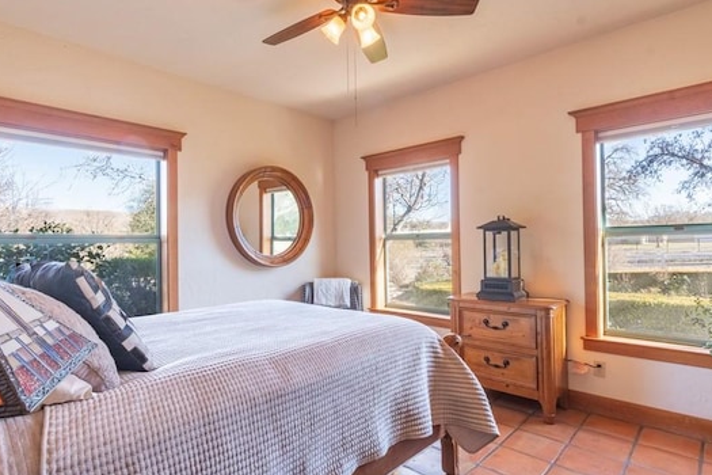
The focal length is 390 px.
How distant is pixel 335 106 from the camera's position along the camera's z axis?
3.93m

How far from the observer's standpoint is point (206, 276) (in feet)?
10.7

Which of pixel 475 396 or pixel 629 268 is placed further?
pixel 629 268

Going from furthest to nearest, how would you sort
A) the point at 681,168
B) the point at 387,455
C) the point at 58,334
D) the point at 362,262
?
1. the point at 362,262
2. the point at 681,168
3. the point at 387,455
4. the point at 58,334

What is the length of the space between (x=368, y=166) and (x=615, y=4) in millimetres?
2241

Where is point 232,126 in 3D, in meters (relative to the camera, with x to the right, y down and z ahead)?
(-1.11, -0.99, 3.48)

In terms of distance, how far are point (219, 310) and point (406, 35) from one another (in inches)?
83.7

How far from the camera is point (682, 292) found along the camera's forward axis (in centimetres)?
254

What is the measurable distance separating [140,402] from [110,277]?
86.3 inches

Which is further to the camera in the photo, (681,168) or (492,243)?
(492,243)

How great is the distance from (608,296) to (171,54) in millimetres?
3506

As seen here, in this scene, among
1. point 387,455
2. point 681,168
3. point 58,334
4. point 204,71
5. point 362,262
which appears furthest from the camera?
point 362,262

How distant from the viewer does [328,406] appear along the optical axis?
136cm

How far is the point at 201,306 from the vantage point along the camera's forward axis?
320 cm

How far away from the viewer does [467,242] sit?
3.36m

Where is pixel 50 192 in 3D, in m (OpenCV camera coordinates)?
(-2.06, -0.31, 2.56)

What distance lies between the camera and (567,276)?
2.86 m

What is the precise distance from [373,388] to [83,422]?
3.20ft

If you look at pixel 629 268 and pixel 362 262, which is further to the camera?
pixel 362 262

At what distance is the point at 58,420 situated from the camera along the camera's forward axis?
2.89 feet

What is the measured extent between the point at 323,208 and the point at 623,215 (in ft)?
8.66

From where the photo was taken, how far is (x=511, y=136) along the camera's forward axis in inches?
123

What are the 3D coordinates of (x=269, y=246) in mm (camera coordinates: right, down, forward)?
(-840, 87, 3719)
